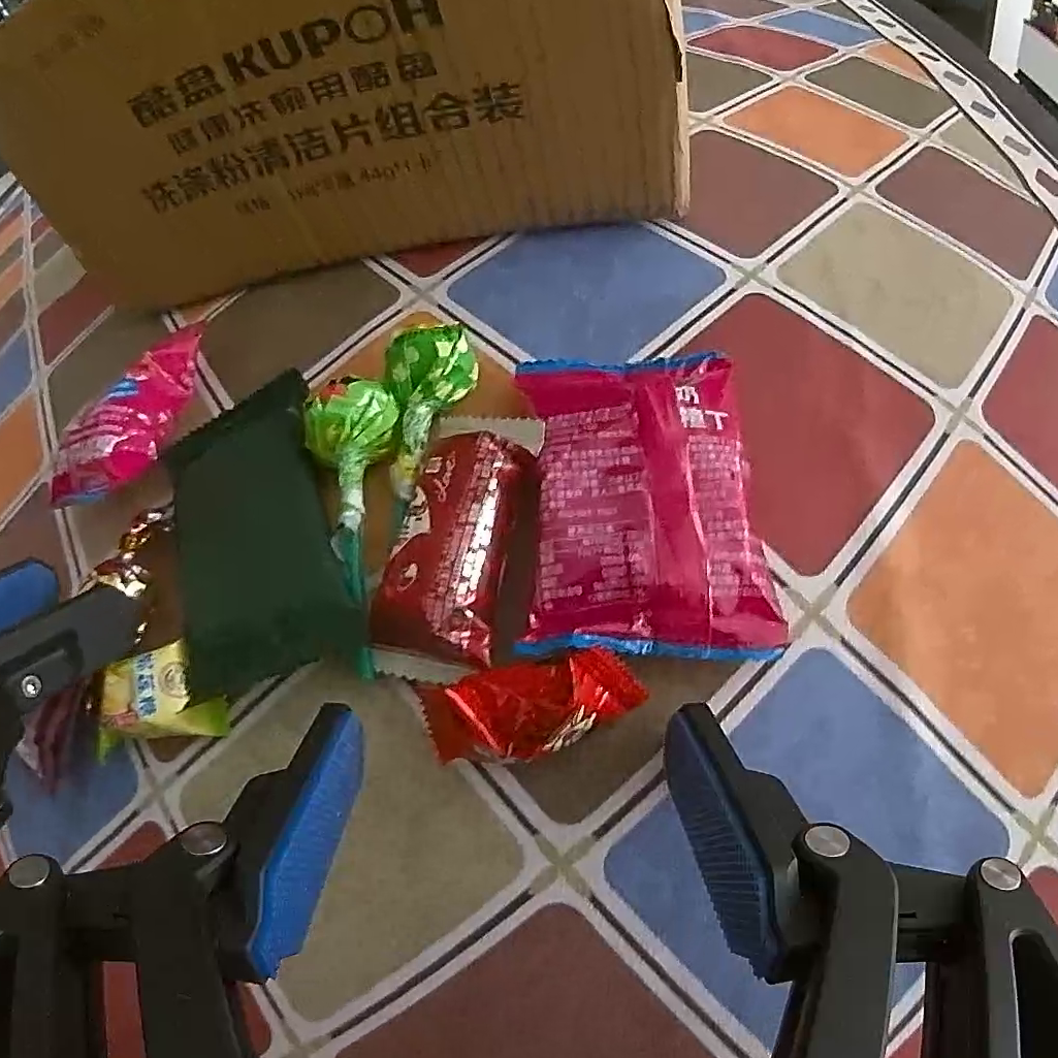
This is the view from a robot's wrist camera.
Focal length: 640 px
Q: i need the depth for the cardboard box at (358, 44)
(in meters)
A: Approximately 0.129 meters
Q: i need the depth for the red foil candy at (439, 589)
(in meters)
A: Approximately 0.127 meters
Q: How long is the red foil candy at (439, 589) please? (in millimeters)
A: Approximately 49 millimeters
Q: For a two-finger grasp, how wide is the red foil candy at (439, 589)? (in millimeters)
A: Approximately 22 millimeters
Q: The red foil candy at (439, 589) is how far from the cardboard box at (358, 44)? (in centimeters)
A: Approximately 14.6 centimeters
